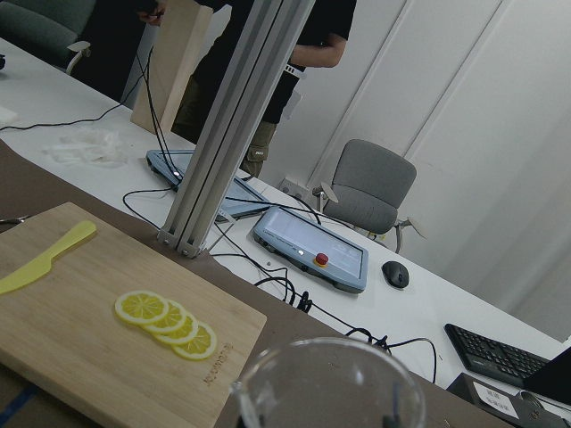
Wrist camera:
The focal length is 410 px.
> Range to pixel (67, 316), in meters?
0.43 meters
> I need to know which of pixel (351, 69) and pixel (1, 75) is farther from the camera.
pixel (351, 69)
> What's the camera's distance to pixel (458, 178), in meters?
2.38 meters
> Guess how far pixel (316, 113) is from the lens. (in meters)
2.40 meters
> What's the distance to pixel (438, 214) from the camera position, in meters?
2.47 meters
